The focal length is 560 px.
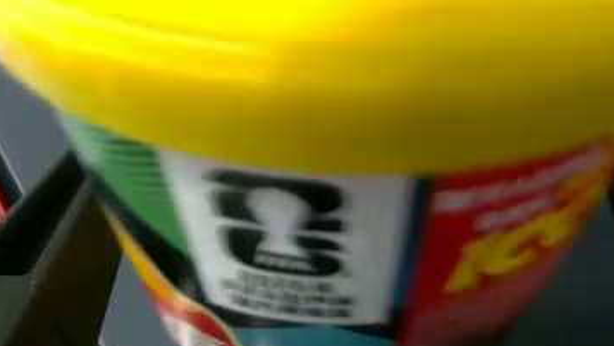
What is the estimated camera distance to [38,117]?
11.79 inches

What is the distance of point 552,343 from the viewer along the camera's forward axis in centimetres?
22.5

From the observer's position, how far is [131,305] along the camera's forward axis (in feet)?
0.770

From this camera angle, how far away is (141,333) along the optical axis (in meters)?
0.228

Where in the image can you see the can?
[360, 11]

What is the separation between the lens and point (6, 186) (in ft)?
0.916
